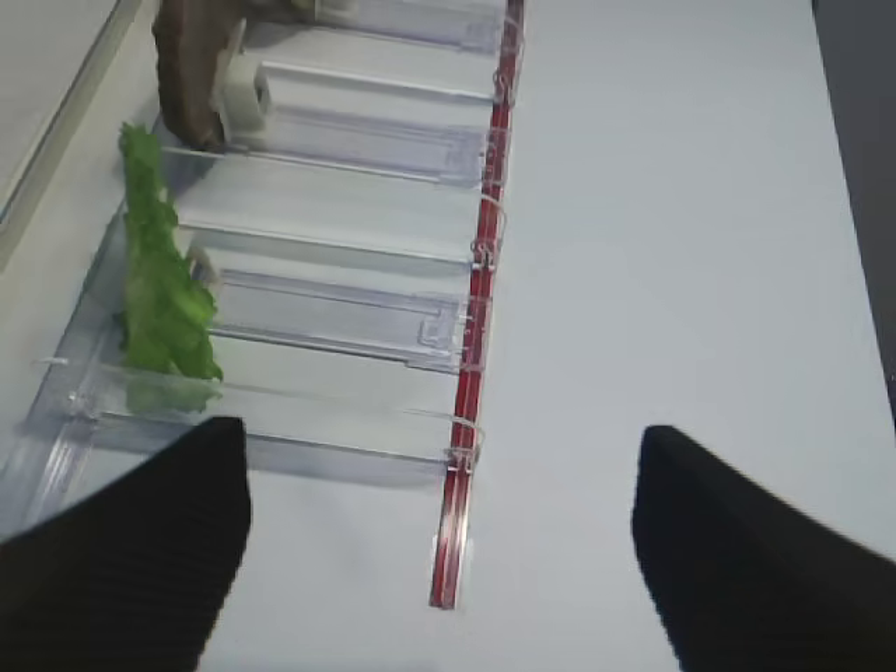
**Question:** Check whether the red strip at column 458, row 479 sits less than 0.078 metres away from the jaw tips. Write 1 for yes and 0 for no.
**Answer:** 0

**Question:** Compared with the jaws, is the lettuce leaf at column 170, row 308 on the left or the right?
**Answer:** left

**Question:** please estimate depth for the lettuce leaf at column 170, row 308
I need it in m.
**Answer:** approx. 0.250 metres

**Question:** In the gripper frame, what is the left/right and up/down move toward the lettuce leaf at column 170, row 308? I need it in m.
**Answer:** 0.102 metres left and 0.022 metres down

